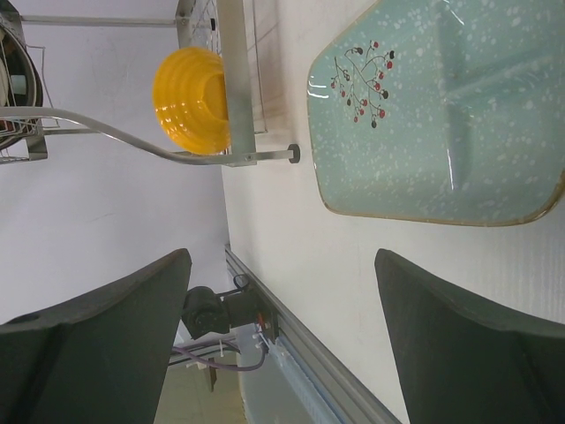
Moving the teal dish at (436, 99) over to the yellow bowl at (189, 88) requires a horizontal shift in the frame to the left.
Pushing the teal dish at (436, 99) to the yellow bowl at (189, 88) moves it, in depth from the camera, farther
